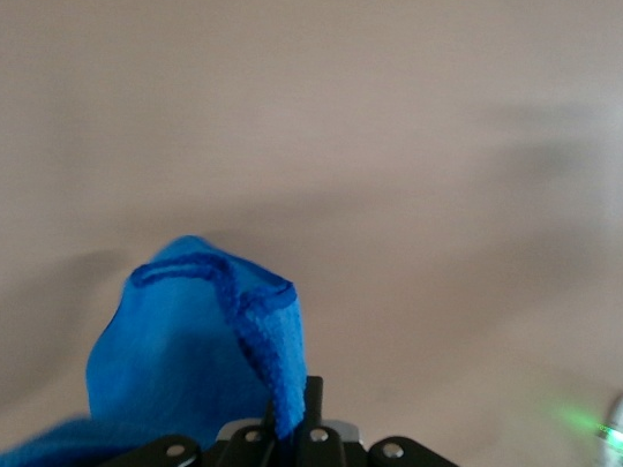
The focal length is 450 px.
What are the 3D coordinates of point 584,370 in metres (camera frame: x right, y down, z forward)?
(0.535, 0.269, 0.845)

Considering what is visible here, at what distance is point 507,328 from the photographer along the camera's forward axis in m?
0.708

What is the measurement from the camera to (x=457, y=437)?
2.197 feet

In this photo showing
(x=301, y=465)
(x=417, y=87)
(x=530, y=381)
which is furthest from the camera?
(x=530, y=381)

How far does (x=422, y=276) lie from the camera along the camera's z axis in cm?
60.6

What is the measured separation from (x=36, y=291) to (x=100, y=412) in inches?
6.80

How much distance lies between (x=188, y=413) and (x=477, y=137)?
557mm

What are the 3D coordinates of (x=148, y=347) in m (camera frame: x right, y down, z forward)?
(-0.096, 0.067, 0.261)

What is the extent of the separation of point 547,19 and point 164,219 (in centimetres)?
66.1

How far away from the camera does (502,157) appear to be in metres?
0.670

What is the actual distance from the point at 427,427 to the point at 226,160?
1.550 feet

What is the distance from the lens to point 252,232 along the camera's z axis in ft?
1.563

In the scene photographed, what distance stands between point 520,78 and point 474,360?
43.7 cm

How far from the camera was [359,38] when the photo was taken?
0.527m

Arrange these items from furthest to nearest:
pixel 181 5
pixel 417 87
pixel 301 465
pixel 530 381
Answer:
pixel 530 381 → pixel 417 87 → pixel 181 5 → pixel 301 465

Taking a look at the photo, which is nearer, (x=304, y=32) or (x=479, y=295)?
(x=304, y=32)

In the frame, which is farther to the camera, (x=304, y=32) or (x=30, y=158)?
(x=304, y=32)

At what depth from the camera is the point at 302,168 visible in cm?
50.1

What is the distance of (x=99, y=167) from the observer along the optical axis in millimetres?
399

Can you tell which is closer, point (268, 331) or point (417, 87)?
point (268, 331)

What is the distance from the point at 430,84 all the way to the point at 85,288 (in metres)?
0.471

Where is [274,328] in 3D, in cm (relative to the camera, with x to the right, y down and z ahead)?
(-1.5, 3.9, 18.1)

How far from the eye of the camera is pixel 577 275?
2.624 ft
